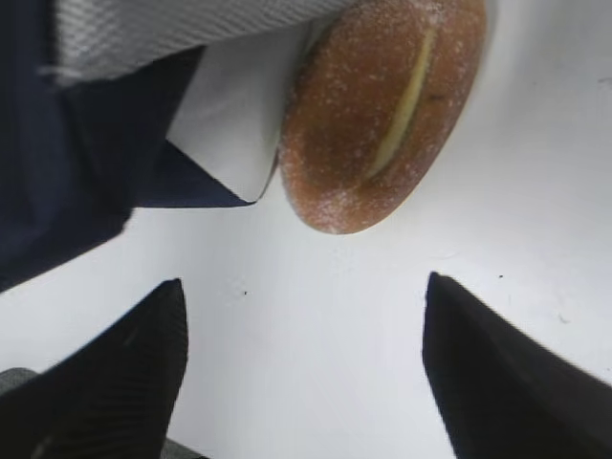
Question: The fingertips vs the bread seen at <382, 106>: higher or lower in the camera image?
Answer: Lower.

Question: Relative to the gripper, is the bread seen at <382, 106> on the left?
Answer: No.

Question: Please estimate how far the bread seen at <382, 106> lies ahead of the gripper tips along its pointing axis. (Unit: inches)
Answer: Approx. 2.8 in.

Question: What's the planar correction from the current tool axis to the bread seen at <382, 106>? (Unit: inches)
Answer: 1.2 in to the right, 1.5 in up.

